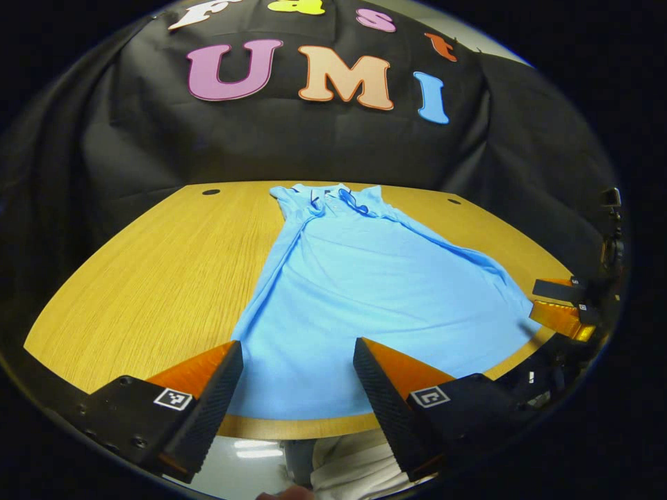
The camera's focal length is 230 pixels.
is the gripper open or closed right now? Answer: the gripper is open, with a gap between its two fingers.
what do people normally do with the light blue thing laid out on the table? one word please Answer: wear
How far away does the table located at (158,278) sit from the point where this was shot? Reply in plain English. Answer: I'd estimate 22cm.
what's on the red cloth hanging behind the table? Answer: the cloth behind the table is black, not red, and it has colourful letters on it.
